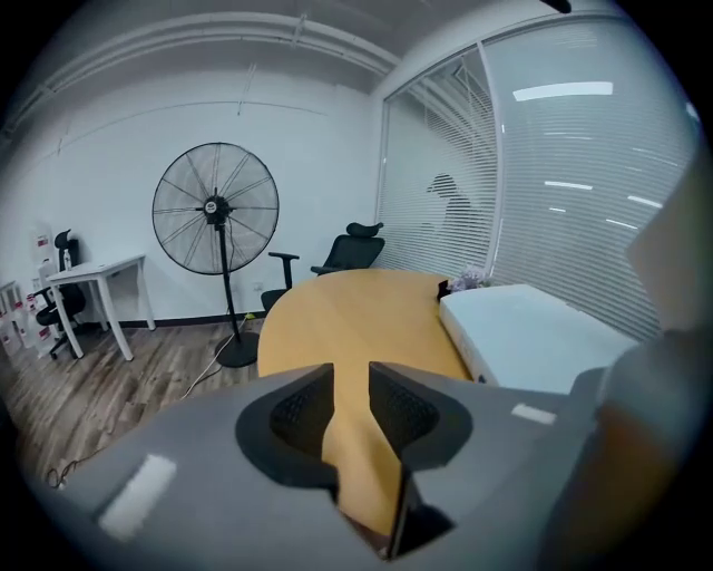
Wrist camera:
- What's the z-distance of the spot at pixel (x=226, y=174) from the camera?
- about 72.8cm
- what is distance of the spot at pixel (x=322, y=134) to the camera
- about 127.4cm
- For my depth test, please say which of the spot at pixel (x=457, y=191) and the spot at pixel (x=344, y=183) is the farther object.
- the spot at pixel (x=344, y=183)
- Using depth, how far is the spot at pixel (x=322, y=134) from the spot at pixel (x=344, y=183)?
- about 53.6cm
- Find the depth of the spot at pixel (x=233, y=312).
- about 107.7cm
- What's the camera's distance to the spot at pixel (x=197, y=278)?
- about 122.9cm
